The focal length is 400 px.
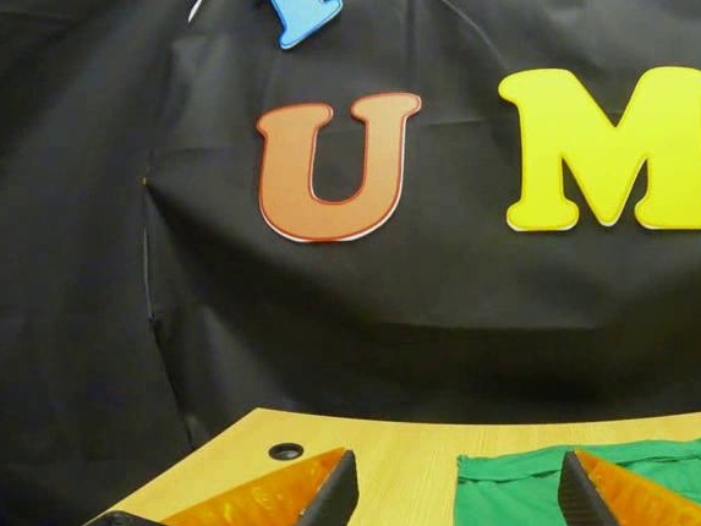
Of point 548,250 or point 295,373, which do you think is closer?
point 548,250

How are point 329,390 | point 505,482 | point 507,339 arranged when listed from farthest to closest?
point 329,390 > point 507,339 > point 505,482

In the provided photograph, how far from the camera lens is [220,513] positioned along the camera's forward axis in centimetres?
8.1

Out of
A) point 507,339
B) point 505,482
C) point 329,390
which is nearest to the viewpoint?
point 505,482

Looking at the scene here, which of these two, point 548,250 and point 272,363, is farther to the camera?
point 272,363

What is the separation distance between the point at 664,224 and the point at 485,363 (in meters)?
0.353

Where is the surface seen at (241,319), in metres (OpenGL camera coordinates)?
(-0.208, -0.112, -0.710)

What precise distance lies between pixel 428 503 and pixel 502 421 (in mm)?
212

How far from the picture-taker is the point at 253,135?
68.2 cm

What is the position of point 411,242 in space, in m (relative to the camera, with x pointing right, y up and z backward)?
(0.087, 0.033, -0.558)

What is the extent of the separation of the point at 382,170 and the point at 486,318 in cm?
29.4

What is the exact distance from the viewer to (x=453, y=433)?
1.788ft

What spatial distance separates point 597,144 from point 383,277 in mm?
381

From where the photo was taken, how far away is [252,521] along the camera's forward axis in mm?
78

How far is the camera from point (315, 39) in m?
0.653

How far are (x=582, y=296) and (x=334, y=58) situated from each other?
0.623m

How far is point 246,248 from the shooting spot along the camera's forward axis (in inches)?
26.36

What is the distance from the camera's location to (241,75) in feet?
2.326

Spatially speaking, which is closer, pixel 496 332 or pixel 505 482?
pixel 505 482

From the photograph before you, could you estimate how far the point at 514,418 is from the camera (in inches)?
20.42

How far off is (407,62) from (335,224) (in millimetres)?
327

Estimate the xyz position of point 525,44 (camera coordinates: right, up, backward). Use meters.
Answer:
(0.238, 0.407, -0.492)

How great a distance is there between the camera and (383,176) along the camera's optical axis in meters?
0.581
